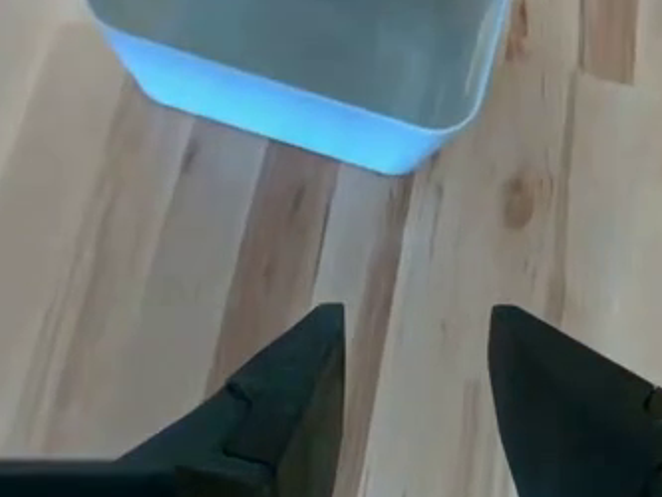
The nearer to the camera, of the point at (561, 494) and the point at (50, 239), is the point at (561, 494).
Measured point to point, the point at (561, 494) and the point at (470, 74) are 33.6 cm apart.
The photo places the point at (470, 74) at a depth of 38.1 cm.
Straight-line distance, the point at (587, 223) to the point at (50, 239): 30.5 cm.
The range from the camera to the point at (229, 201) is 36.4 cm.
